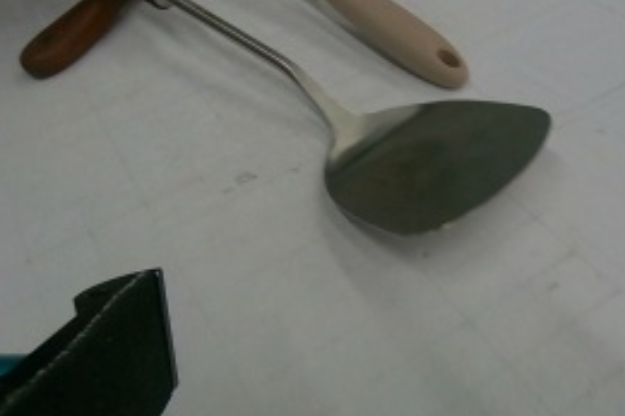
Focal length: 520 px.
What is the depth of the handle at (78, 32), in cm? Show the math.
Actual size ~ 2.1 cm
Edge pixels: (65, 15), (90, 47)
Size in the image = sqrt((90 - 65)**2 + (47 - 15)**2) = 41 px
Distance from the camera = focal length * actual size / size in the image = 520 * 2.1 / 41 = 26.6 cm
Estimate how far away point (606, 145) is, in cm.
21.1
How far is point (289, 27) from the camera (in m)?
0.285
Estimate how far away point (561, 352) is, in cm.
16.0
